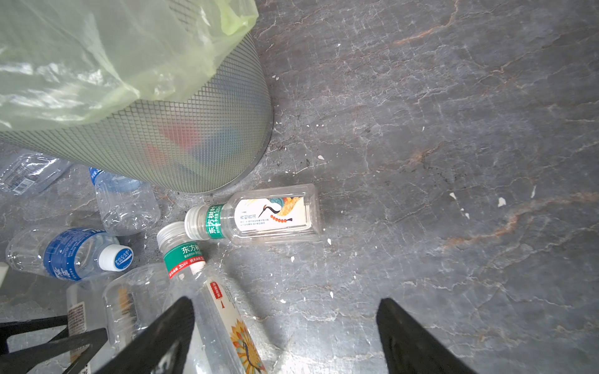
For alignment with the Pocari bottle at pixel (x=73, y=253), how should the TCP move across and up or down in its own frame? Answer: To line the gripper up with the Pocari bottle at pixel (x=73, y=253) in its own frame, it should move 26.1 cm left and 9.8 cm down.
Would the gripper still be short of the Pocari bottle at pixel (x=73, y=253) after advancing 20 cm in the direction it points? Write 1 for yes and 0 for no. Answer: 0
